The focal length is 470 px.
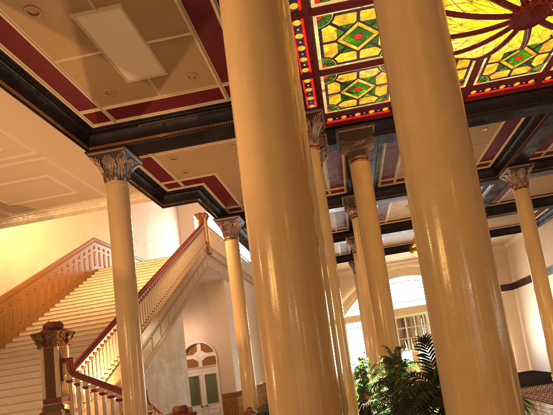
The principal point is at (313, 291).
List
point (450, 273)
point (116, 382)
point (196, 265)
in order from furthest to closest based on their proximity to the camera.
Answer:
point (196, 265) → point (116, 382) → point (450, 273)

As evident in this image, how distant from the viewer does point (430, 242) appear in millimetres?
2205

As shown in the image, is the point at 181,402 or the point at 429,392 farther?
the point at 181,402

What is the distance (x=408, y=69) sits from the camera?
7.53 ft

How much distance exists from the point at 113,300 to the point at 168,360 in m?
2.90

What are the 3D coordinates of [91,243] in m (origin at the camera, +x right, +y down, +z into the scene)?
(-7.69, -1.65, 16.22)

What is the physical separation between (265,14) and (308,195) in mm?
964

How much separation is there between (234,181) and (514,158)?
20.9ft

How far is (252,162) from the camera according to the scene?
90.6 inches

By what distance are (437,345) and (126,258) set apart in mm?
6349

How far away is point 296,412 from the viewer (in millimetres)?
2106

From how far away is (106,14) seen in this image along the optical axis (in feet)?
17.2

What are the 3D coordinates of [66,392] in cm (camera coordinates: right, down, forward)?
(-386, 158, 737)

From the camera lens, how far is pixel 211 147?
341 inches

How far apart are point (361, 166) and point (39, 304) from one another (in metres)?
10.1

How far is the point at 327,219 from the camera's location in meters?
7.23

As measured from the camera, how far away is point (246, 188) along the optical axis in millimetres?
2331

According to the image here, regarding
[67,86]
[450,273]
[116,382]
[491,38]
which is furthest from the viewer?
[116,382]

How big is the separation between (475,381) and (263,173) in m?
1.38

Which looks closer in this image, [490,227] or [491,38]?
[491,38]

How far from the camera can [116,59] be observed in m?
5.96

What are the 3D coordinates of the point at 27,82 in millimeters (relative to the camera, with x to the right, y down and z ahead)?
(-3724, -2688, 6048)

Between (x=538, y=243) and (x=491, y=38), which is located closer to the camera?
(x=491, y=38)
